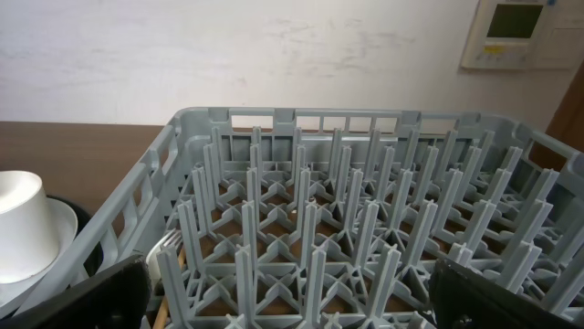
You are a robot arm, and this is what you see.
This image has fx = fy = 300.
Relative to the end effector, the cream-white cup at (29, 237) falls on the left.
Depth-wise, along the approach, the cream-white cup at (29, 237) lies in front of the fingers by 12.6 centimetres.
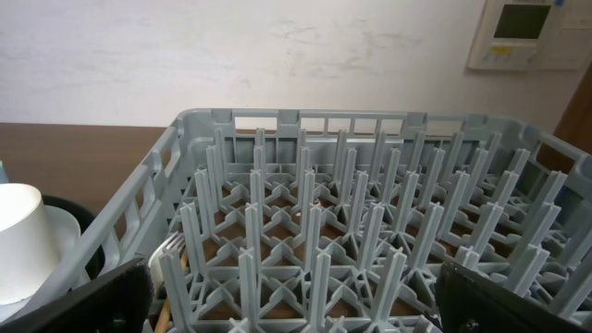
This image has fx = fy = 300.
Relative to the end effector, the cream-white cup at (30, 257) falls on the left.
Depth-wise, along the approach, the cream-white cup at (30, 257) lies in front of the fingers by 12.3 centimetres.
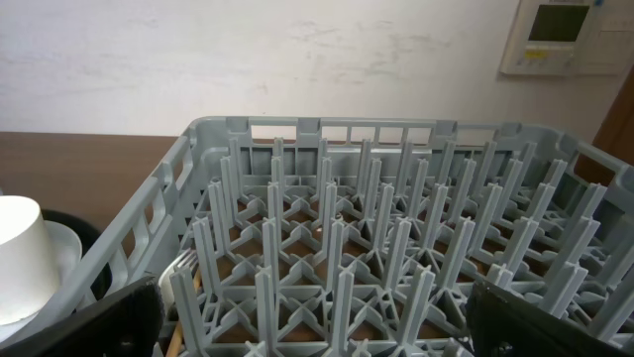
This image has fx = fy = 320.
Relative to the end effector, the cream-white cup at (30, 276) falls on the left.
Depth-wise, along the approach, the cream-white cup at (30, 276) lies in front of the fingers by 12.2 centimetres.
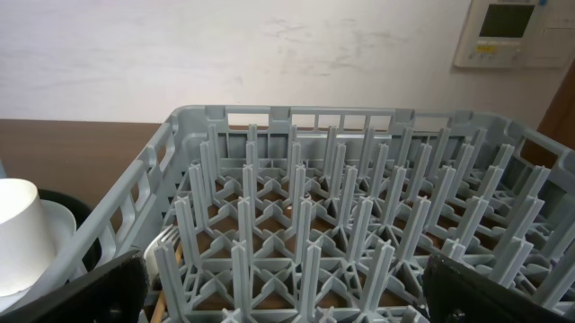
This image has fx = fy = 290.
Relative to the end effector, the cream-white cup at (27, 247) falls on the left.
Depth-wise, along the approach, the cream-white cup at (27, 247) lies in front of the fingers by 12.3 centimetres.
